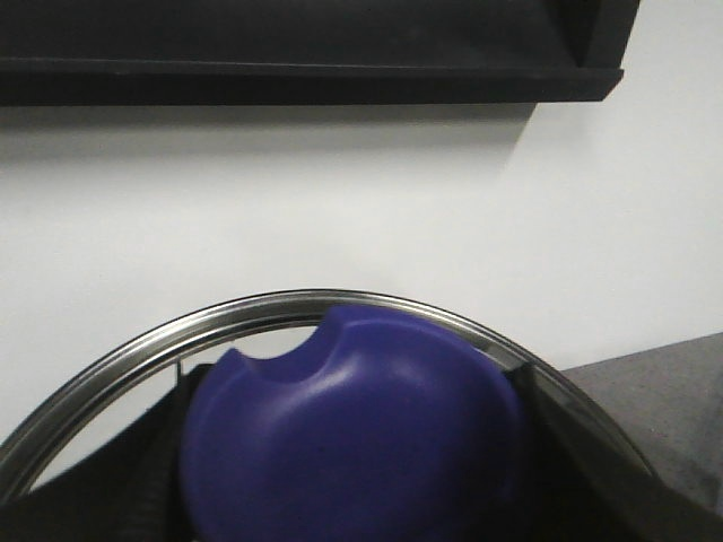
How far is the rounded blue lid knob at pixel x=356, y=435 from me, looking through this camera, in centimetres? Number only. 9.9
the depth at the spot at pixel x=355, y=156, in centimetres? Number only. 41.2
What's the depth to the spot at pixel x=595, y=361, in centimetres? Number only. 63.8
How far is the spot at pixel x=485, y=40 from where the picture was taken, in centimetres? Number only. 35.7
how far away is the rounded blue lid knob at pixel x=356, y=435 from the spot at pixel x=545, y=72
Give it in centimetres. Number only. 32.8
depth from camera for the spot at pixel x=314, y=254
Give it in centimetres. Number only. 43.2
